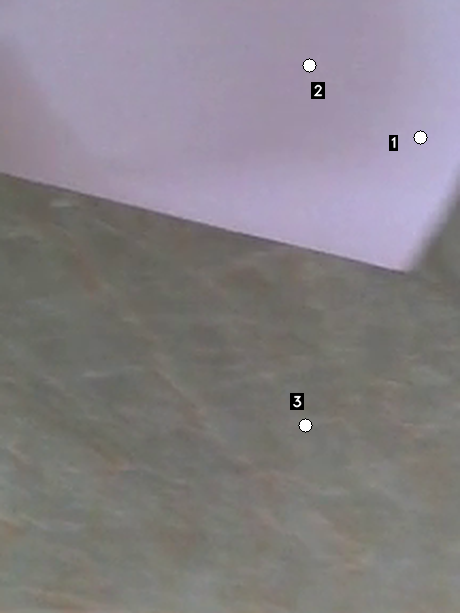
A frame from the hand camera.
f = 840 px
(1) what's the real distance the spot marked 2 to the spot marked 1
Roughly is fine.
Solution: approx. 29 mm
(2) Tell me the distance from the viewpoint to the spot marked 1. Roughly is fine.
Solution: approx. 164 mm
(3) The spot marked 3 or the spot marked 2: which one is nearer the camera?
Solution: the spot marked 2
